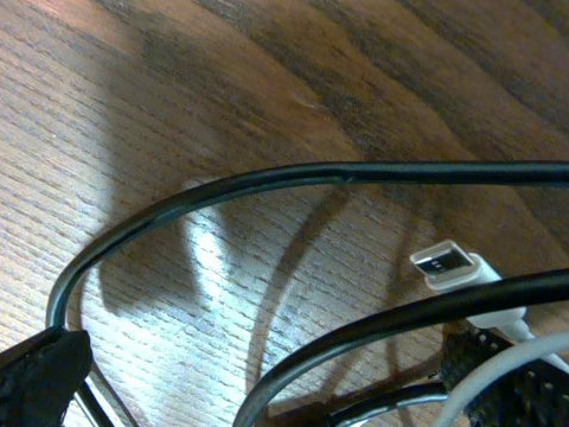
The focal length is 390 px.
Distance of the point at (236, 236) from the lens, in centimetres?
Somewhere near 10 centimetres.
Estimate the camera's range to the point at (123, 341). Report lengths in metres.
It's roughly 0.11 metres from the lens.
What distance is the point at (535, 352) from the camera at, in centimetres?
Close to 8 centimetres.
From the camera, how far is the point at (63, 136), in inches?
Roughly 4 inches.
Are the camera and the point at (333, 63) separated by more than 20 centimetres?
No
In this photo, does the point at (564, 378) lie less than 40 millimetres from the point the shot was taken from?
No
